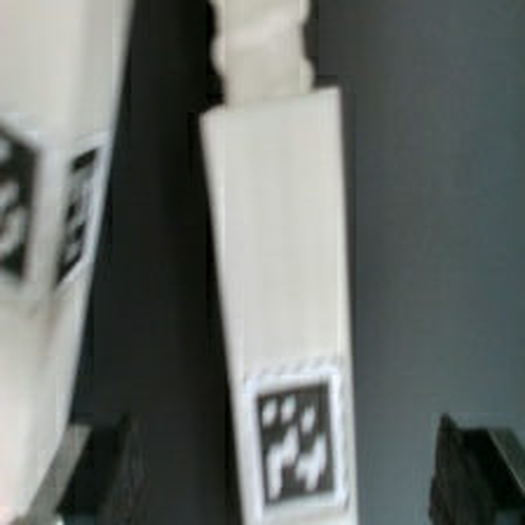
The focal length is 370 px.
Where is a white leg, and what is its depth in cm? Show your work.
Position in the image: (277, 235)
Edges: (222, 311), (347, 306)
Apparent span = √((347 - 222)² + (311 - 306)²) = 125 px
Physical span ≈ 3.3 cm
Depth = focal length · physical span / apparent span = 370 · 3.3 / 125 = 9.8 cm
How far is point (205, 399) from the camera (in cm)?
13.7
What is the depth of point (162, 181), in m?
0.125
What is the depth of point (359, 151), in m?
0.128
